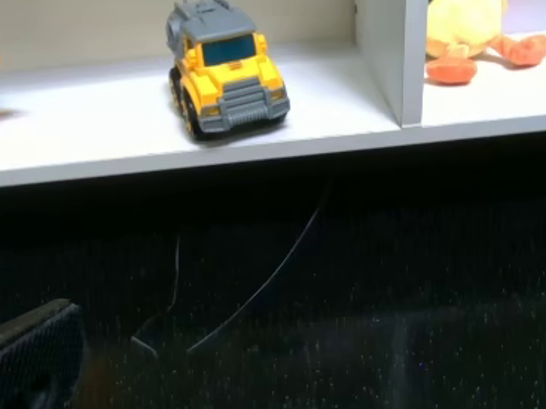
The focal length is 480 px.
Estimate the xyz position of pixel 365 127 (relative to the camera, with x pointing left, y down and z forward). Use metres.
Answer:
(-0.058, -0.048, 0.297)

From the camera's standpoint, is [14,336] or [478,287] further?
[478,287]

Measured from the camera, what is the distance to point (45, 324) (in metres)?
0.090

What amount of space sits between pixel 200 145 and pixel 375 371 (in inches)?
6.57

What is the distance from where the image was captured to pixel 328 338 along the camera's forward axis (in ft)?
0.930

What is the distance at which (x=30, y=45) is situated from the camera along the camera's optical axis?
1.468 feet

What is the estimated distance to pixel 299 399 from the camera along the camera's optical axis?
25.3 cm

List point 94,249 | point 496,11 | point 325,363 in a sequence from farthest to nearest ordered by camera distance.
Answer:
1. point 94,249
2. point 496,11
3. point 325,363

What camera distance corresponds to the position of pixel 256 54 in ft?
0.940

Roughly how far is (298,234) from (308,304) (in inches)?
2.81

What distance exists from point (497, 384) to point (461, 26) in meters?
0.239

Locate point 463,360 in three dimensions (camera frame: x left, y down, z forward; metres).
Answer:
(-0.104, 0.085, 0.260)

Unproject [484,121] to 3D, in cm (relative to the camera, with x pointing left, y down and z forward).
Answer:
(-12.9, -5.1, 28.9)

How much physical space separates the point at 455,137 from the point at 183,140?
0.560 ft

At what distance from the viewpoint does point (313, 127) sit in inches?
11.98

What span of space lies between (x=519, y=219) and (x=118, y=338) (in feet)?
0.952

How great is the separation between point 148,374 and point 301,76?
0.239m

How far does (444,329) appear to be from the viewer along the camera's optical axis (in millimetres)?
279

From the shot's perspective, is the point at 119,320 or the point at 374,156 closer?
the point at 119,320

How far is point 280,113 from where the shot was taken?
290 mm

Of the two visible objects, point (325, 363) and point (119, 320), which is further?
point (119, 320)

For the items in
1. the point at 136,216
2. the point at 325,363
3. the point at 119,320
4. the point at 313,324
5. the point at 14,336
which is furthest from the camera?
the point at 136,216

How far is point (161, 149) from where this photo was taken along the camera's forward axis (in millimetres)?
302
